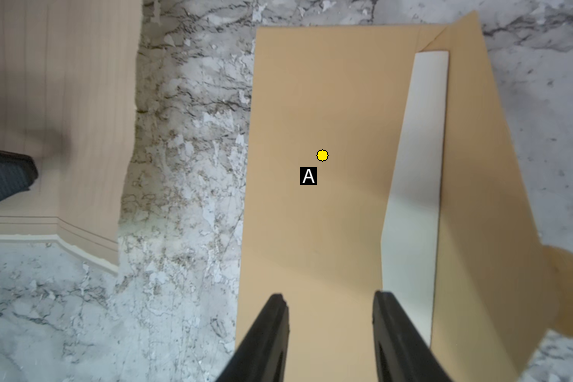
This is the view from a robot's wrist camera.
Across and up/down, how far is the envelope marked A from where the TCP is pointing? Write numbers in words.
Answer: zero centimetres left, three centimetres up
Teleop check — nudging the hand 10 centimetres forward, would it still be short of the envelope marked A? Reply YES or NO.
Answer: NO
